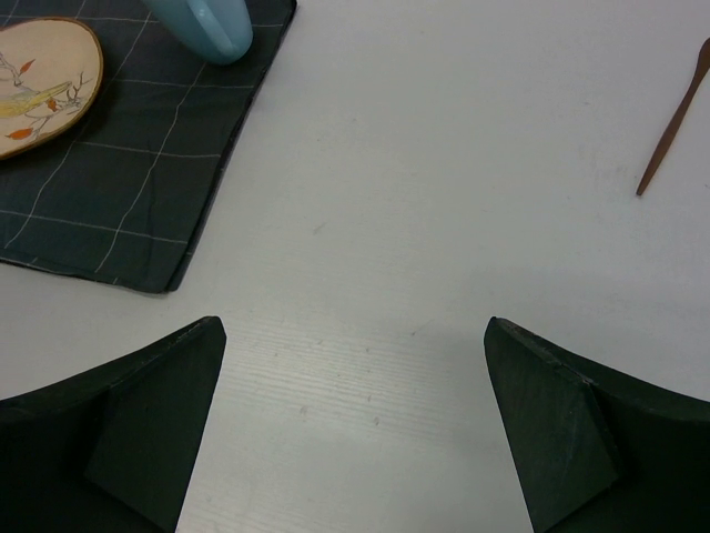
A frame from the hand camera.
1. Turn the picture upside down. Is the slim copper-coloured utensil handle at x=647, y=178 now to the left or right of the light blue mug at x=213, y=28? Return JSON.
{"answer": "left"}
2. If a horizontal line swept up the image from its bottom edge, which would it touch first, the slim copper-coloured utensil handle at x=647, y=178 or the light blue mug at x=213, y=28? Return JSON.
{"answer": "the slim copper-coloured utensil handle"}
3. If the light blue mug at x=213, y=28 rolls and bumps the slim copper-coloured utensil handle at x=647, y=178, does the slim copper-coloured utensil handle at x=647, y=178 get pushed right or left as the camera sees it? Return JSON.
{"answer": "right"}
